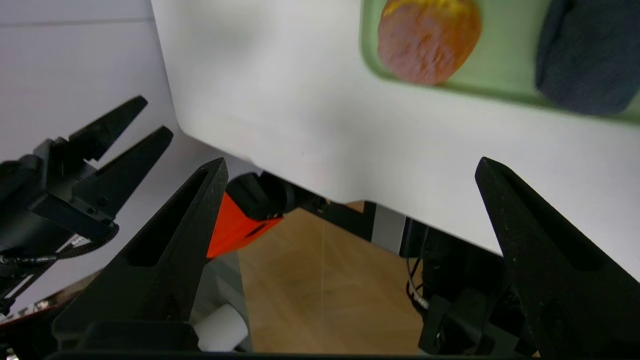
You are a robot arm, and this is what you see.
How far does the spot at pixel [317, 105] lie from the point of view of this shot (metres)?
roughly 0.383 metres
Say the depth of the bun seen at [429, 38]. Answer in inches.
roughly 8.8 inches
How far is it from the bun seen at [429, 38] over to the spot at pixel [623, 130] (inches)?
roughly 5.7 inches
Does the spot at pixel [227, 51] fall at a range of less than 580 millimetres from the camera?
yep
